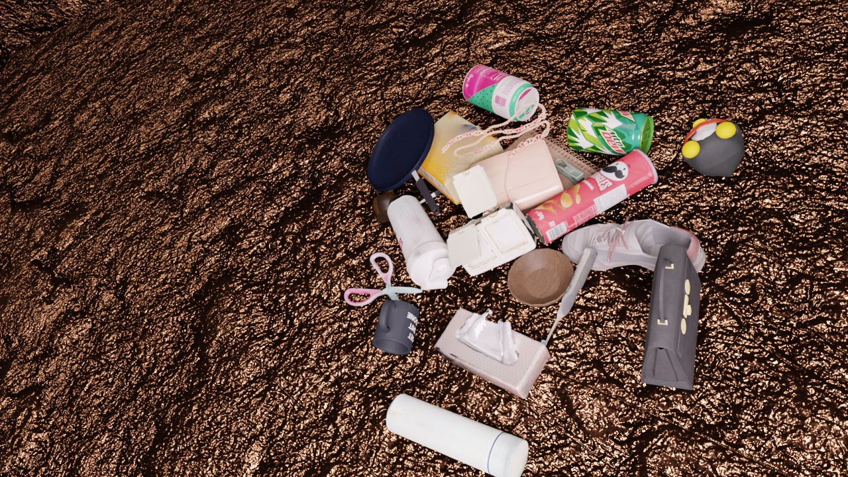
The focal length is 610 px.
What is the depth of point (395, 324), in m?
1.06
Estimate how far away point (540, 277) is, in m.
1.06
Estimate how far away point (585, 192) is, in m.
1.06
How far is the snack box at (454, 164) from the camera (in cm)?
128.1
